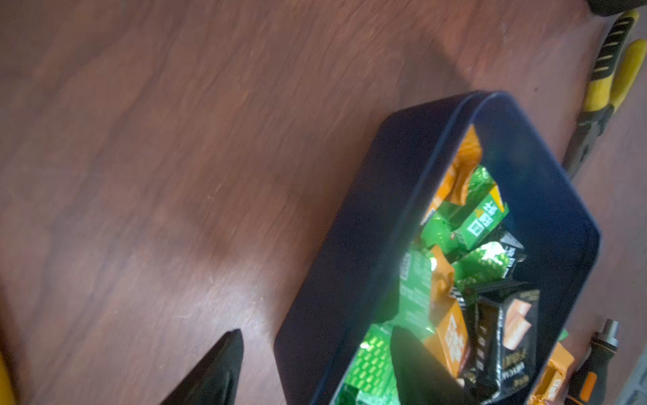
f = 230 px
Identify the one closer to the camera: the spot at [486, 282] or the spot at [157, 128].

spot at [157, 128]

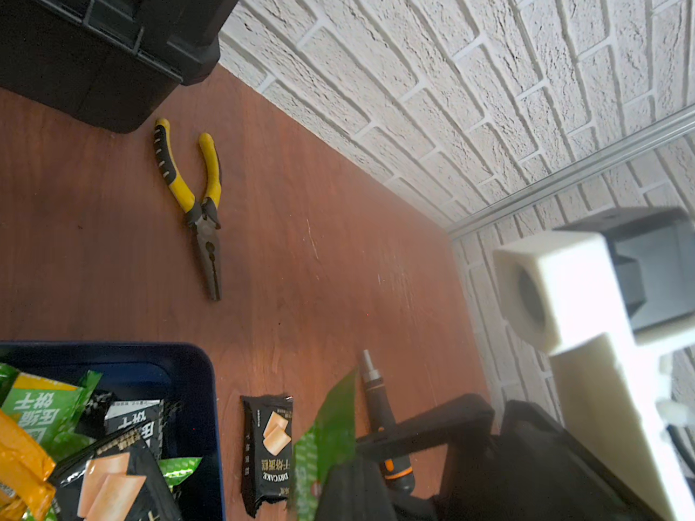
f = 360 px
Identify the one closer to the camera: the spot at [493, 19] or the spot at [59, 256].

spot at [59, 256]

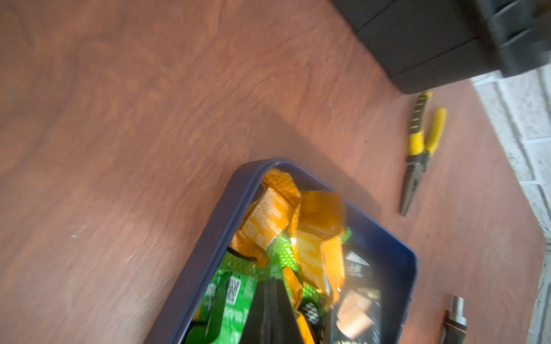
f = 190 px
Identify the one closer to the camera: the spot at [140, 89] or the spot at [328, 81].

spot at [140, 89]

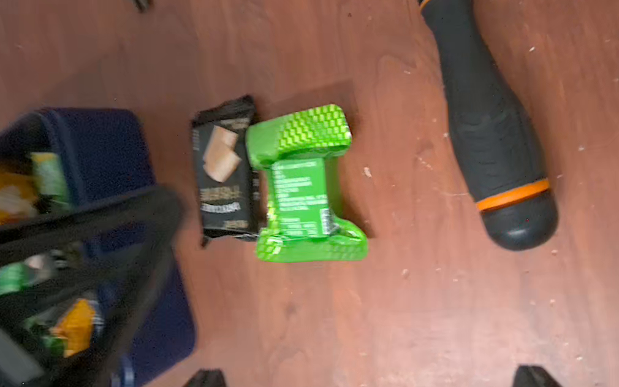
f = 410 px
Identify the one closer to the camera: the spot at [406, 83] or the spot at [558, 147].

spot at [558, 147]

